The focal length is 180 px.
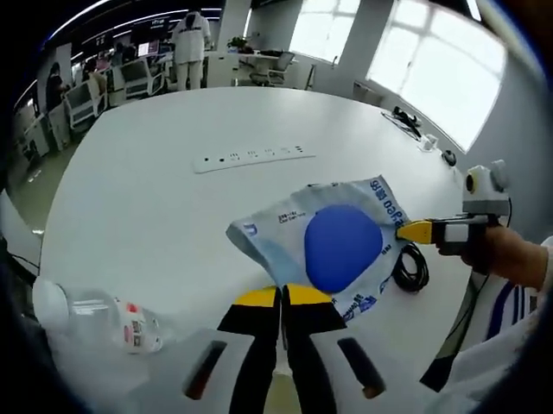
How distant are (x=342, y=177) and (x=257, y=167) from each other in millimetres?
201

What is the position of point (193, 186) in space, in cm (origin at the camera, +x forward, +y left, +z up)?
(30.3, 16.0, 3.3)

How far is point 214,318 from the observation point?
0.18 meters

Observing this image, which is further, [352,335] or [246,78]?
[246,78]

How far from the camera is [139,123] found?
404 mm

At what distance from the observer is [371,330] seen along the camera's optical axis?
0.668 ft

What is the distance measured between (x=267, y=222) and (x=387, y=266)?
0.14 meters

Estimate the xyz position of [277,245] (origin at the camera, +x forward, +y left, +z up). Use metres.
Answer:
(0.123, 0.003, -0.028)

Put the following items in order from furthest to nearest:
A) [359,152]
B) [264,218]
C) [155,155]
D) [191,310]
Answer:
[359,152], [155,155], [191,310], [264,218]

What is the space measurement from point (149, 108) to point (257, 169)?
0.55m

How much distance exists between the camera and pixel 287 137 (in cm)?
47.8

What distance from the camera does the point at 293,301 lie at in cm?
8.9

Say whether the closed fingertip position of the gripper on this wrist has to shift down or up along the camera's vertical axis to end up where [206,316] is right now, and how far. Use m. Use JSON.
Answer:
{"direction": "down", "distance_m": 0.088}

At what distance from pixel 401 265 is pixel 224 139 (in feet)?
1.56

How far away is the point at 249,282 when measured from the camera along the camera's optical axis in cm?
22.4

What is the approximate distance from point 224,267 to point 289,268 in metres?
0.14

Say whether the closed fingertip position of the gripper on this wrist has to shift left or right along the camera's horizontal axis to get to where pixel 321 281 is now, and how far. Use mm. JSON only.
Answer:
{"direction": "right", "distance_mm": 32}

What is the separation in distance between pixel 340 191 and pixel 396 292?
0.23m

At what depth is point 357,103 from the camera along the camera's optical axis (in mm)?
1064

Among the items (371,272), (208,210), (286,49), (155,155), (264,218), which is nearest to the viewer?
(264,218)

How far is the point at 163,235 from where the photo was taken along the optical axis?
9.18 inches

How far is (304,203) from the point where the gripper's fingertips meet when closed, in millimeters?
64

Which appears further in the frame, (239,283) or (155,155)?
(155,155)

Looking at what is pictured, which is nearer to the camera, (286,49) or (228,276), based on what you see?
(228,276)

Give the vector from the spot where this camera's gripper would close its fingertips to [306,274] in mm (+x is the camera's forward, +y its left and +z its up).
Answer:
(0, -20, 0)

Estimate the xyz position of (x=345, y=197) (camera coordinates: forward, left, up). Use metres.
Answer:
(0.187, -0.068, 0.009)

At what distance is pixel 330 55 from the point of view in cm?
245.3
